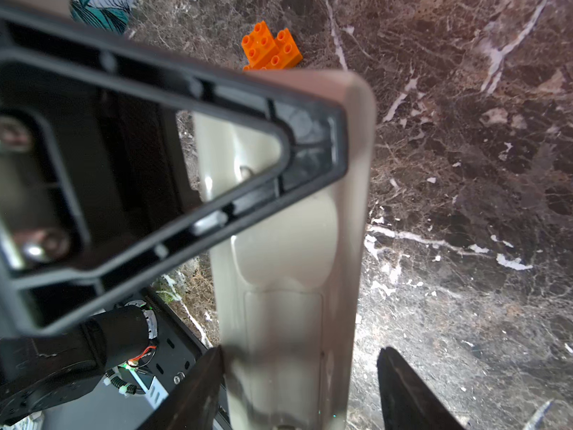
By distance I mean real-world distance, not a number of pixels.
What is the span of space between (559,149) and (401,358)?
0.627ft

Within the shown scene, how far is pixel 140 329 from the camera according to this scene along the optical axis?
12.00 inches

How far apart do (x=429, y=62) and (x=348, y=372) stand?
8.90 inches

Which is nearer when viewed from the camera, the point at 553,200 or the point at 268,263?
the point at 268,263

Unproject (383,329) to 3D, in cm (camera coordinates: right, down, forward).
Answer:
(8.6, 9.5, 20.5)

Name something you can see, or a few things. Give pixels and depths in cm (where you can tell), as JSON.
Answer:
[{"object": "remote control", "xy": [293, 261]}, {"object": "orange toy brick", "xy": [272, 48], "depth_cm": 24.5}]

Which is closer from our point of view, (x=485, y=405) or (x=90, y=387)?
(x=485, y=405)

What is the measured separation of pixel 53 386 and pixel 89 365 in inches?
1.14

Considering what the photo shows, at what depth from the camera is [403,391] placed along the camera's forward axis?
6.7 cm

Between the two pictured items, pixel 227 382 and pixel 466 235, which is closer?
pixel 227 382

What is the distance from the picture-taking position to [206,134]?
68mm

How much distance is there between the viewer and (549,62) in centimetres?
16.2

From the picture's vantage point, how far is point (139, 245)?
2.39 inches

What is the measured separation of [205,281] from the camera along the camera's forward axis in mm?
301

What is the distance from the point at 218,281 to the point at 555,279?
0.733 feet

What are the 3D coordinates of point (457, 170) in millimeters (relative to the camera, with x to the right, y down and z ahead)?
(136, -33, 184)

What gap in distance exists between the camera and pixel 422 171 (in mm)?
196

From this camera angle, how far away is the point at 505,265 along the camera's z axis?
0.168 m
